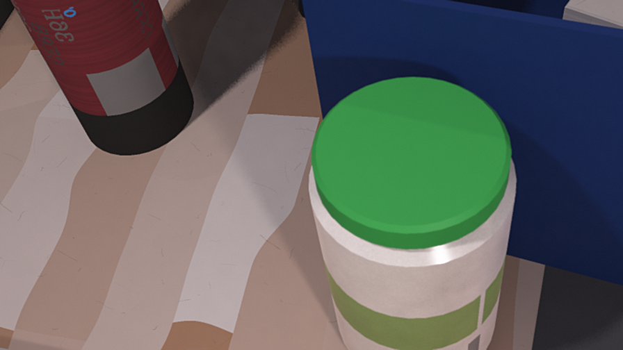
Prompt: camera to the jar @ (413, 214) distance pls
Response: That's 27.2 cm.

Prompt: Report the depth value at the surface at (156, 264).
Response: I'd estimate 44.6 cm.

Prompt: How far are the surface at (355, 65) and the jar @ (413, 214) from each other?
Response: Approximately 9.8 cm.

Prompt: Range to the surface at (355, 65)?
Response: I'd say 34.4 cm.

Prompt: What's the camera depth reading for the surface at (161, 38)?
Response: About 45.6 cm from the camera.

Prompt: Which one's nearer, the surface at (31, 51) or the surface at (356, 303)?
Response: The surface at (356, 303) is nearer the lens.

